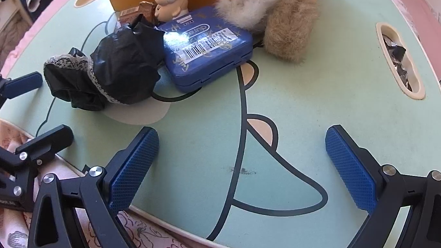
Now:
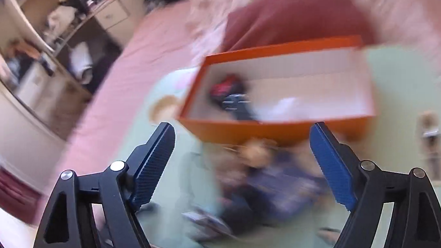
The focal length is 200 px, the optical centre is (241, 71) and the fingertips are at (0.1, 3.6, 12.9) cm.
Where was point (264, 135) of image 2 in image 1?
out of view
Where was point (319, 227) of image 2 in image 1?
[248, 114]
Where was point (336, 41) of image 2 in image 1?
out of view
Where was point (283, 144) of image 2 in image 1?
[204, 1]
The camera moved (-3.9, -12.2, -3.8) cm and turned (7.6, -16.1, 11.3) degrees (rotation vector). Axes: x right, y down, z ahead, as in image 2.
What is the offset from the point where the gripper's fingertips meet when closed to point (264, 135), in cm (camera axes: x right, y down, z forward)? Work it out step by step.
Match in image 1: out of view, so can't triangulate
Depth ≈ 21.5 cm
Right of the camera ≈ 2.5 cm
Down from the camera ≈ 7.2 cm
Offset = (right, down, depth) - fingertips = (2.5, 7.2, 21.5) - (0.1, 3.6, 12.9) = (2.4, 3.6, 8.6) cm
Between the fingers? no
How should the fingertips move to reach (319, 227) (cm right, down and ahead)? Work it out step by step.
Match in image 1: (248, 114)
Lens distortion: too large to triangulate
Depth ≈ 14.9 cm
Right of the camera ≈ 8.0 cm
Down from the camera ≈ 16.2 cm
Offset = (right, down, depth) - fingertips = (8.0, 16.2, 14.9) - (0.1, 3.6, 12.9) = (7.9, 12.6, 2.0) cm
Between the fingers? no
